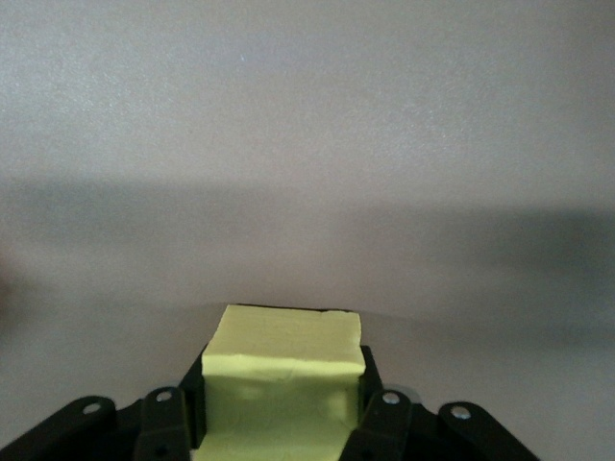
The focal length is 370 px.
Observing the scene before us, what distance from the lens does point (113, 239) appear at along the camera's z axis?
178 millimetres

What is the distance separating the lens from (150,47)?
16.2cm

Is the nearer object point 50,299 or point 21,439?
point 21,439

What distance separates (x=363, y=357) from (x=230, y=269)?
0.079m

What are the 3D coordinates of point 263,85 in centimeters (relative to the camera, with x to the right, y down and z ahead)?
(-2.1, -6.6, 16.6)

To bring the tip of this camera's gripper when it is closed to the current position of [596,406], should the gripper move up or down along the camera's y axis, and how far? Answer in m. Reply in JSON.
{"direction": "down", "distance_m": 0.031}

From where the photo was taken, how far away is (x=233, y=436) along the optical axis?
0.130 metres

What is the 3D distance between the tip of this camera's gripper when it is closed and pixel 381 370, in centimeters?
5.7

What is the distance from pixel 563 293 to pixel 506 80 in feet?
0.359

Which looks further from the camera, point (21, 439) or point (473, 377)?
point (473, 377)

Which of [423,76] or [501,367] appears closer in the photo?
[423,76]

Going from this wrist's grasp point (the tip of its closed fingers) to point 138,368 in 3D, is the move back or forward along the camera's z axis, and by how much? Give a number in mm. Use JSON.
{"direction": "forward", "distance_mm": 27}

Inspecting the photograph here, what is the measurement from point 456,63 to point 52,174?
7.56 inches

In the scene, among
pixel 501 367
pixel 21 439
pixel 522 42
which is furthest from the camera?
pixel 501 367

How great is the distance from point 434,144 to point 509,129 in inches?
1.40

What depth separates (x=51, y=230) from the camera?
0.581ft

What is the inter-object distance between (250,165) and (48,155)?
93mm

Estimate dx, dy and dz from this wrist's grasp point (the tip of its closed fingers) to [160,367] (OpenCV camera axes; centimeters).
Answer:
(-6.7, 0.7, 2.7)

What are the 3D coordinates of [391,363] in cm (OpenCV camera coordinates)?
(4.2, 6.7, 19.3)

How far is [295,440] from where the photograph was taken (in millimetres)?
131

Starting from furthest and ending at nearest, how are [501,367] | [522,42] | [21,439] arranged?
1. [501,367]
2. [522,42]
3. [21,439]

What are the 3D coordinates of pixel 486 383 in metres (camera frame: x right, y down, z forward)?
(0.094, 0.079, 0.197)

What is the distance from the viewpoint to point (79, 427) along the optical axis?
97mm

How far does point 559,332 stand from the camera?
0.192 m

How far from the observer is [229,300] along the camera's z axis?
0.185 meters

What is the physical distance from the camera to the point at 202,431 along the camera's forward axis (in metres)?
0.129

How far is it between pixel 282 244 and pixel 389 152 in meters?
0.066
